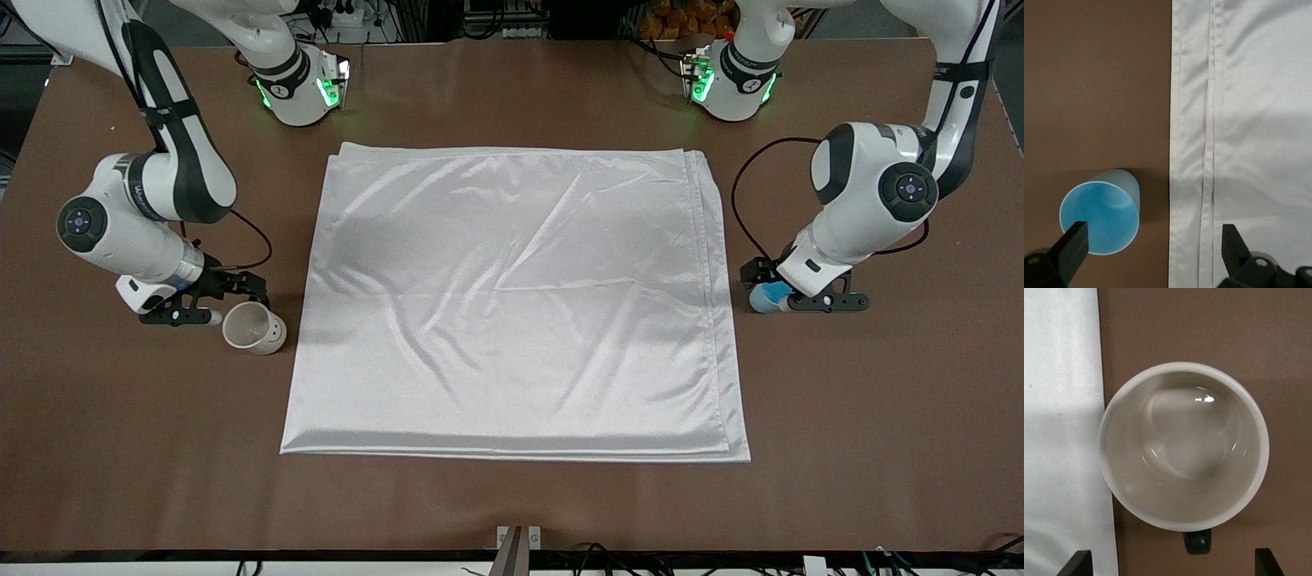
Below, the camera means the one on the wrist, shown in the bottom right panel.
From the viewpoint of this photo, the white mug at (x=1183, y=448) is 252 mm away.
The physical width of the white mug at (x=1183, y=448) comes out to 101 mm.
